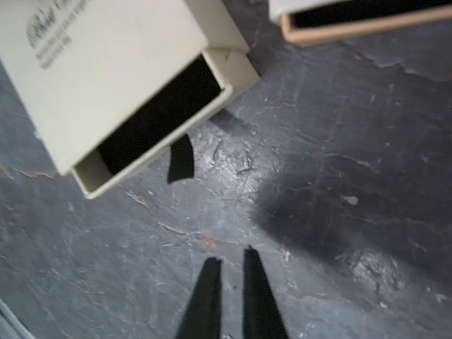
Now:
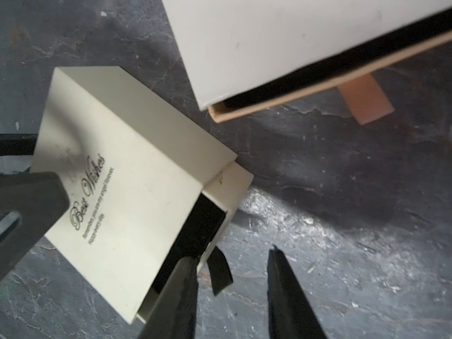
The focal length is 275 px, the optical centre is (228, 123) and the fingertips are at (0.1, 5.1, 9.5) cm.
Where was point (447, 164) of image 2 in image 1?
out of view
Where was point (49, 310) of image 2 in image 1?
[20, 241]
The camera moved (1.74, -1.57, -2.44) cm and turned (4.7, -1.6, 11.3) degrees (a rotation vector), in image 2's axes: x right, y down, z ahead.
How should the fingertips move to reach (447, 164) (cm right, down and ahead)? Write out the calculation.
In image 1: out of view, so can't triangulate
Depth: about 9.8 cm
Right of the camera = (x - centre x) * depth / focal length = (447 - 228) * 9.8 / 275 = 7.8 cm
Down from the camera = (y - centre y) * depth / focal length = (164 - 123) * 9.8 / 275 = 1.5 cm
From the fingertips = (right, down, depth) - fingertips = (7.8, 1.5, 9.8) - (0.1, 5.1, 9.5) = (7.7, -3.6, 0.3) cm
Is that point where the fingertips would close? no
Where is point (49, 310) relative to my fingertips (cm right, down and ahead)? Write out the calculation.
In image 1: (20, 241)
Lens distortion: small
With the camera's turn undone = (20, 241) rotated by (-4.7, 1.6, -11.3) degrees = (53, 305)
Shift in y = 305 - 310 = -5 px, too small to triangulate
Depth: about 21.4 cm
Right of the camera: about -14.0 cm
Down from the camera: about 13.6 cm
From the fingertips = (right, down, depth) - fingertips = (-14.0, 13.6, 21.4) - (0.1, 5.1, 9.5) = (-14.1, 8.5, 11.9) cm
Is that point where the fingertips would close? no
